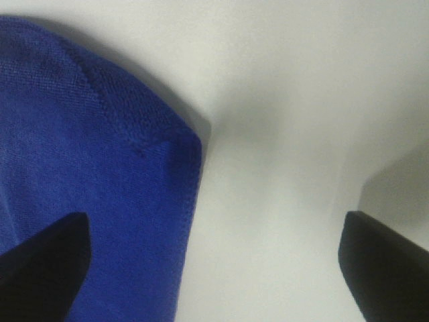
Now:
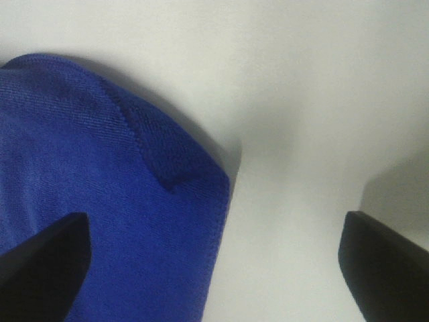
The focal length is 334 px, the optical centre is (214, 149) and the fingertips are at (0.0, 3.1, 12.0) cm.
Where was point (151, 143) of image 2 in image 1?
[116, 104]
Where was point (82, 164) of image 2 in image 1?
[49, 133]
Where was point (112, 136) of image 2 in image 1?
[78, 101]
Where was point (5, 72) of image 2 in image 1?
out of view
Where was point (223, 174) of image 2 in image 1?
[194, 135]
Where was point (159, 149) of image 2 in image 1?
[125, 110]
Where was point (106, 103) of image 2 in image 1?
[69, 66]
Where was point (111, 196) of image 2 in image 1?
[82, 166]
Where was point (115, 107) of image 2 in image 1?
[77, 68]
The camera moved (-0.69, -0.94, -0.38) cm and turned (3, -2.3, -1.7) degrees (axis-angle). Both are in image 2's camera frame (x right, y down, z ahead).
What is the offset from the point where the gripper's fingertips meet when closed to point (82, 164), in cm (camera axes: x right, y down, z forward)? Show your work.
Match in image 1: (49, 133)
Lens distortion: small
Corrected for the turn = (49, 133) rotated by (-3, 2.3, 1.7) degrees = (66, 146)
Disparity in y = 146 - 164 = -18 px
Pixels from centre = 146 - 149 = -3 px
Depth = (focal length * move down - pixels from centre * move ahead) / disparity = (334 * (-0.94) - (-3) * (-0.38)) / (-18) = (-313.96 - 1.14) / (-18) = -315.1 / (-18) = 17.5 cm
Right of the camera = (x - centre x) * depth / focal length = (82 - 214) * 17.5 / 334 = -6.9 cm
Down from the camera = (y - centre y) * depth / focal length = (164 - 149) * 17.5 / 334 = 0.8 cm
Offset = (right, down, depth) - fingertips = (-6.9, 0.8, 17.5) - (0.0, 3.1, 12.0) = (-6.9, -2.3, 5.5) cm
Between the fingers? no
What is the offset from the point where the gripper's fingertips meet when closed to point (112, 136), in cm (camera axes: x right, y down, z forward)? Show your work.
Match in image 1: (78, 101)
Lens distortion: small
Corrected for the turn = (78, 101) rotated by (-3, 2.3, 1.7) degrees = (95, 116)
Disparity in y = 116 - 136 = -20 px
Pixels from centre = 116 - 149 = -33 px
Depth = (focal length * move down - pixels from centre * move ahead) / disparity = (334 * (-0.94) - (-33) * (-0.38)) / (-20) = (-313.96 - 12.54) / (-20) = -326.5 / (-20) = 16.3 cm
Right of the camera = (x - centre x) * depth / focal length = (112 - 214) * 16.3 / 334 = -5.0 cm
Down from the camera = (y - centre y) * depth / focal length = (136 - 149) * 16.3 / 334 = -0.6 cm
Offset = (right, down, depth) - fingertips = (-5.0, -0.6, 16.3) - (0.0, 3.1, 12.0) = (-5.0, -3.7, 4.3) cm
Between the fingers? no
